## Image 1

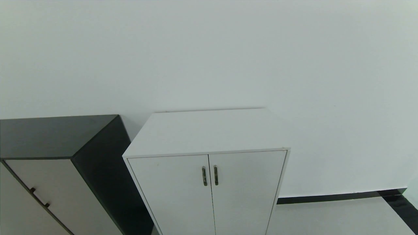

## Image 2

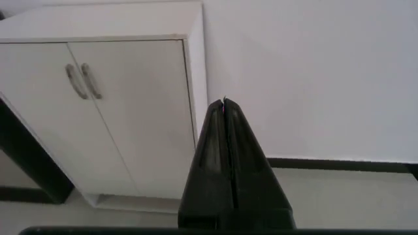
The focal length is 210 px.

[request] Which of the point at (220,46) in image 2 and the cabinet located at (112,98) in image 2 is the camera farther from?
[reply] the point at (220,46) in image 2
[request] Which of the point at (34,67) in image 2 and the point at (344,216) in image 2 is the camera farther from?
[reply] the point at (344,216) in image 2
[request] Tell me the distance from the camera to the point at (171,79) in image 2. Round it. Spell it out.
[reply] twenty-two inches
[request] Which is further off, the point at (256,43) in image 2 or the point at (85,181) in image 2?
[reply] the point at (85,181) in image 2
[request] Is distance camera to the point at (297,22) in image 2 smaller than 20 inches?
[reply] no
